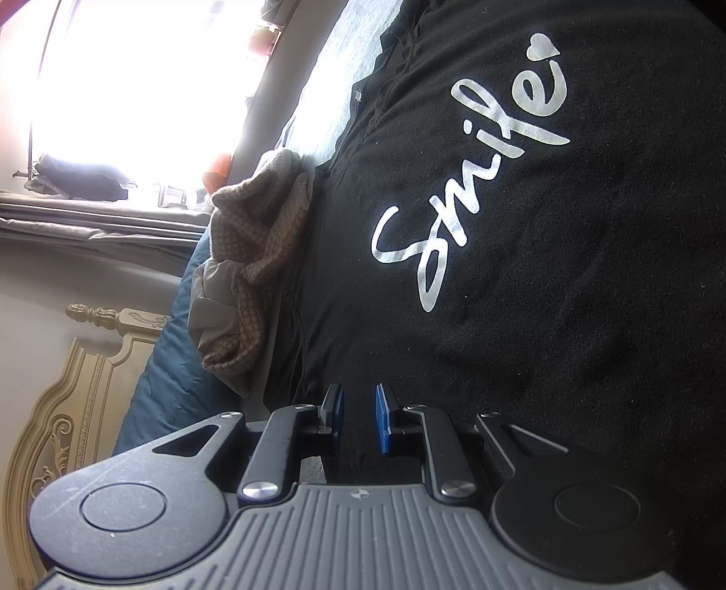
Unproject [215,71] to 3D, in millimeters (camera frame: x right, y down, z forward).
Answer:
(-904, -1490, 1561)

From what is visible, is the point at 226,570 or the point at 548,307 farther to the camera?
the point at 548,307

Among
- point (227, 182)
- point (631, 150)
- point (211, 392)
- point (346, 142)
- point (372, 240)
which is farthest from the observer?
point (227, 182)

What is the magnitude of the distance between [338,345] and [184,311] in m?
0.661

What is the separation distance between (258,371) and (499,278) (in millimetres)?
471

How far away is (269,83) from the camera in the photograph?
3.974 ft

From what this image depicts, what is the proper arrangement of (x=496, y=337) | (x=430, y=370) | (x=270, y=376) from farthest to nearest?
(x=270, y=376), (x=430, y=370), (x=496, y=337)

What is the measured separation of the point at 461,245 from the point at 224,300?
44.5cm

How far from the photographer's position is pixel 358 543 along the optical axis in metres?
0.045

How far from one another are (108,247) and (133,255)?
0.486 feet

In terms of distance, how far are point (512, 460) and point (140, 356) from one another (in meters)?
1.491

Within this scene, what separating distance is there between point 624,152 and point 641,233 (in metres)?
0.031

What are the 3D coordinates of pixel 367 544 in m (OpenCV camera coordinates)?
(0.001, 0.037, 0.044)

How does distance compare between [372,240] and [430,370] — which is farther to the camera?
[372,240]

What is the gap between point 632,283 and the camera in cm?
7.8

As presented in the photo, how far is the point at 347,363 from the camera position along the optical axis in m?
0.239

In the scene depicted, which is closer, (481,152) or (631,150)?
(631,150)

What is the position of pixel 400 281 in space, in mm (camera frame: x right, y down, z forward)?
(23, -18, 195)

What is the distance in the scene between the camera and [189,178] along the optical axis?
6.478 feet

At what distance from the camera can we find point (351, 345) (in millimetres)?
237

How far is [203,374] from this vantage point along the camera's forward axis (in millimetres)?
631

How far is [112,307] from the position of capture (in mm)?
1308

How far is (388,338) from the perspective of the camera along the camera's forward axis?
19.9 centimetres
